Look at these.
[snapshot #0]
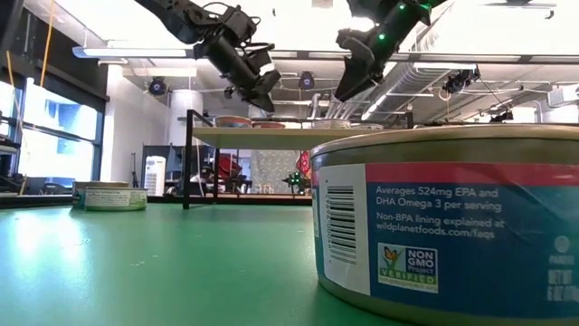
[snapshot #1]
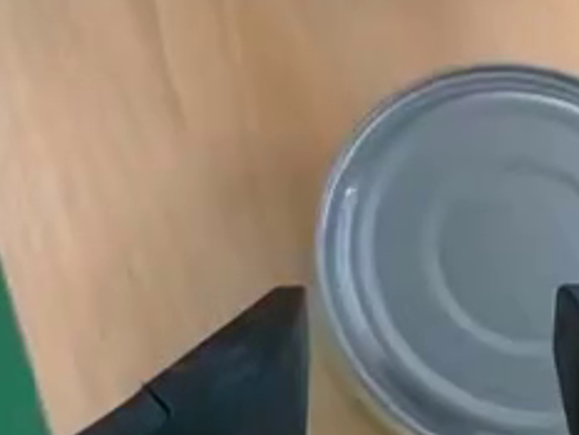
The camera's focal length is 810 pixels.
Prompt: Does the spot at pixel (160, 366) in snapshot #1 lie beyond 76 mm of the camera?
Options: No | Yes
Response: Yes

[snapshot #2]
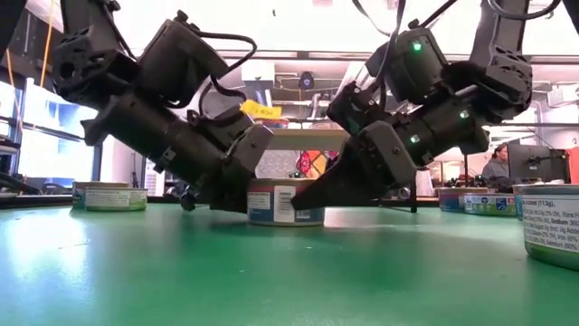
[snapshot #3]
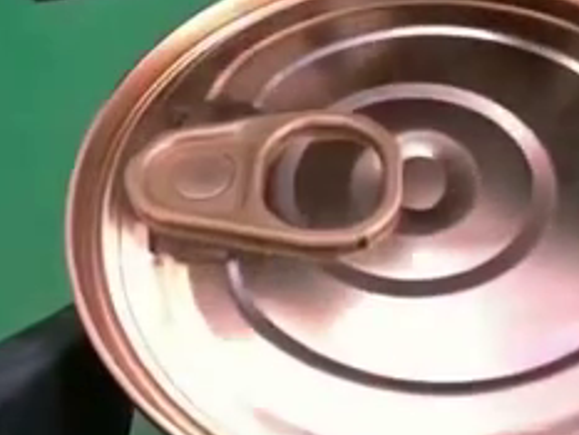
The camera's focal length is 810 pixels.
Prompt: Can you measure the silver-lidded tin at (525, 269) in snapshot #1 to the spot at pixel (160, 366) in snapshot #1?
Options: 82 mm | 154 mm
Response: 82 mm

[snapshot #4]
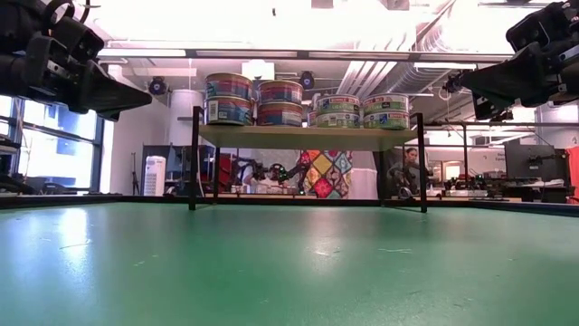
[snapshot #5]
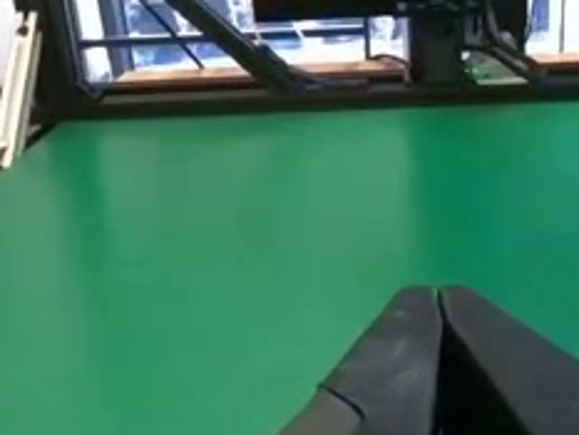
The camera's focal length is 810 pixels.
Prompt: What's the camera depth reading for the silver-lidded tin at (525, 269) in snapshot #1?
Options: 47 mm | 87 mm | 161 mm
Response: 161 mm

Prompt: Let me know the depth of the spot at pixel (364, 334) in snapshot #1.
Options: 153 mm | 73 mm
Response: 153 mm

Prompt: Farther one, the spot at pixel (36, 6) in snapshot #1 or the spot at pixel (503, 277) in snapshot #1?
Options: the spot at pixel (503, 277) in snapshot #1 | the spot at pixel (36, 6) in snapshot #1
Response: the spot at pixel (36, 6) in snapshot #1

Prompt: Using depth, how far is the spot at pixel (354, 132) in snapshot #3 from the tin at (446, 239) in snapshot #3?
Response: 16 mm

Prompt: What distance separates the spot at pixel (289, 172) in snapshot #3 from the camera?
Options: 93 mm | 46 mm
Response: 93 mm

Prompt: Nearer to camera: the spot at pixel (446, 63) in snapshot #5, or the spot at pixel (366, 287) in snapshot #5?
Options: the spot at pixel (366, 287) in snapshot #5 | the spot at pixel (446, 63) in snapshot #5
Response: the spot at pixel (366, 287) in snapshot #5

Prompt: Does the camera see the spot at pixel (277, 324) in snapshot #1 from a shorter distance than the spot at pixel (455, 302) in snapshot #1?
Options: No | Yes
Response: Yes

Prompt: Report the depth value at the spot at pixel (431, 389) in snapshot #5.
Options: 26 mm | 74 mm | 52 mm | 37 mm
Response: 74 mm

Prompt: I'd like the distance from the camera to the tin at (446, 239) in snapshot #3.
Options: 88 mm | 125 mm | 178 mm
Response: 88 mm

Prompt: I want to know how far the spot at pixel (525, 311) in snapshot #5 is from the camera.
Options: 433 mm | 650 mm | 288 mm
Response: 433 mm

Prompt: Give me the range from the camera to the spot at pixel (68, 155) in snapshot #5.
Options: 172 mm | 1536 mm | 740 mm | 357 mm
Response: 740 mm

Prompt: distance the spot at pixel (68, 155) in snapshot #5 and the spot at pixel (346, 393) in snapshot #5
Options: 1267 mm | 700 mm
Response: 700 mm

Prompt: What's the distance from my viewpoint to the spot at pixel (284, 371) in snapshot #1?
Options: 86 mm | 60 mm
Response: 86 mm

